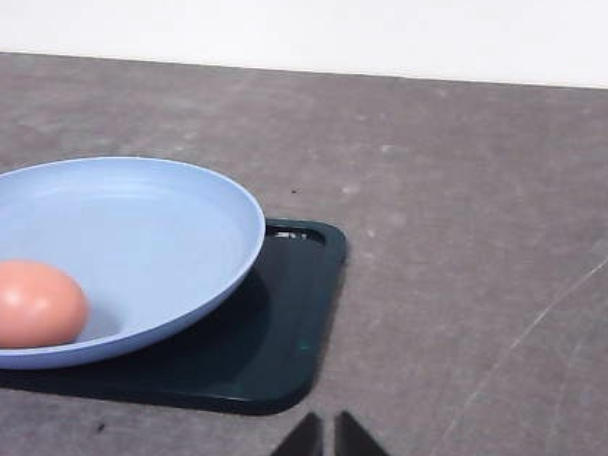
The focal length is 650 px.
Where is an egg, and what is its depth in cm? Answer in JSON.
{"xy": [21, 302], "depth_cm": 28.4}
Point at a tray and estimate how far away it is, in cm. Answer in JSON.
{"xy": [272, 349], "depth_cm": 31.7}
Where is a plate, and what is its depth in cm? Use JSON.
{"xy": [155, 238], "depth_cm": 39.8}
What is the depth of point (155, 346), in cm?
31.8
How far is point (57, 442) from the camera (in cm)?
27.5
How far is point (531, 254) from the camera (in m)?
0.41
